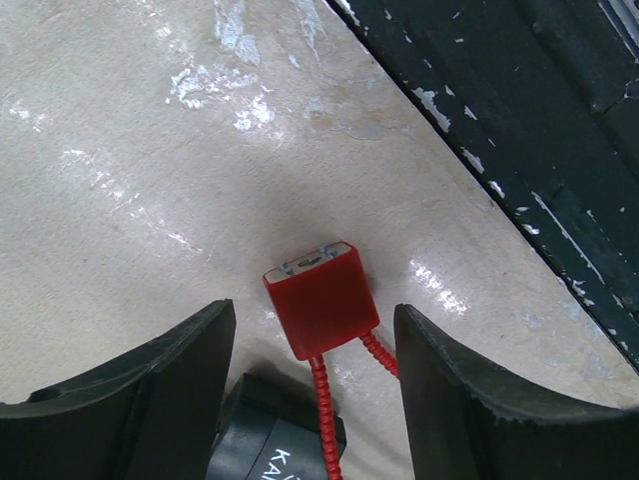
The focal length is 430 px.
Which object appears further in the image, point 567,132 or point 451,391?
point 567,132

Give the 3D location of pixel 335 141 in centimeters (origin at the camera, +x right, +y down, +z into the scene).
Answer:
(0.6, -3.4, 15.0)

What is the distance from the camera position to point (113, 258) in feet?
0.542

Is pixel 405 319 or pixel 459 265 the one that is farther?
pixel 459 265

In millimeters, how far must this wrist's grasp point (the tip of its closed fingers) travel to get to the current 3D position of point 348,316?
13

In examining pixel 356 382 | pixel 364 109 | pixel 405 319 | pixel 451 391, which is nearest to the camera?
pixel 451 391

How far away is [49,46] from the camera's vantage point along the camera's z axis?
144 millimetres

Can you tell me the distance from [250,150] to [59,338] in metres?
0.111

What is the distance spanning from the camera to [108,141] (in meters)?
0.152

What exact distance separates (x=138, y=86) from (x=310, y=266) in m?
0.084

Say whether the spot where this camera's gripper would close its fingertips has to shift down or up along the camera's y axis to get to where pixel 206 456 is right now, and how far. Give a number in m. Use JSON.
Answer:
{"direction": "down", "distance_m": 0.032}

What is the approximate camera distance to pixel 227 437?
0.504ft

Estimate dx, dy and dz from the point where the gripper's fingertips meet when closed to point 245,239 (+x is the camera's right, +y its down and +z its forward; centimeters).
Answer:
(-2.5, -2.6, 1.3)

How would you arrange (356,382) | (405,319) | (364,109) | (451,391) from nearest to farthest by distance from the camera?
(451,391) < (405,319) < (364,109) < (356,382)

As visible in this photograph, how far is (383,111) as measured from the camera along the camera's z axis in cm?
14.6

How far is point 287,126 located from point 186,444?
10.1 centimetres

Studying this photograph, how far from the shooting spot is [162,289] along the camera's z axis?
0.169m

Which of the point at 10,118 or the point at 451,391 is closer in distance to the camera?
the point at 451,391

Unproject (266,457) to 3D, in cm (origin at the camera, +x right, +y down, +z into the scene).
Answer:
(-2.0, 8.0, 15.7)

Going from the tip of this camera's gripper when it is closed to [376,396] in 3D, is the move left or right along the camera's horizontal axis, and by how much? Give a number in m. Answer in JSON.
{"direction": "right", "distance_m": 0.027}

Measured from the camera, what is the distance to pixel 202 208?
0.158 m

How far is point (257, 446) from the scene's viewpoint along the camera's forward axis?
0.509 feet

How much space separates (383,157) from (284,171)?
0.117ft

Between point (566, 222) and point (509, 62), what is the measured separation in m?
0.061

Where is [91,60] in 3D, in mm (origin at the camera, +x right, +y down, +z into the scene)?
(-75, -59, 144)

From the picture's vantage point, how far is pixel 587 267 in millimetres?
157

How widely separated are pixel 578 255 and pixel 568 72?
65mm
